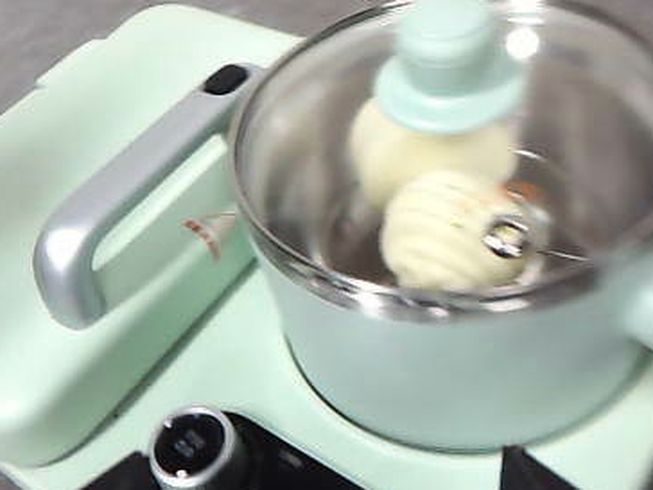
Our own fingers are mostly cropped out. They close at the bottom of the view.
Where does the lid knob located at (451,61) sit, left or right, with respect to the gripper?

right

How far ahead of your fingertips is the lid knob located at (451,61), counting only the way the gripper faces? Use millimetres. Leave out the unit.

150

